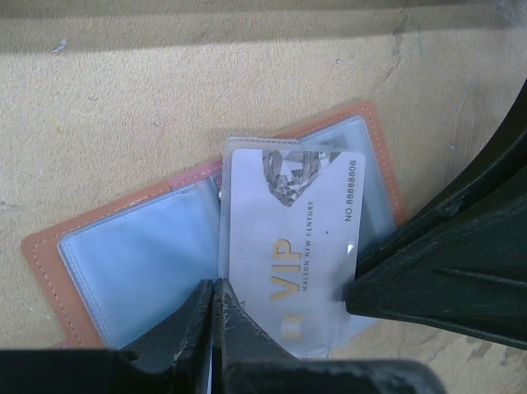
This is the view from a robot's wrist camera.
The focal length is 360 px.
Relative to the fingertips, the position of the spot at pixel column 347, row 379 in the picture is lower.
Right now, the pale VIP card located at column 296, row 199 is 4.9 cm from the gripper tips.
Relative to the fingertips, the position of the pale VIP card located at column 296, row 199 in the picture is higher.
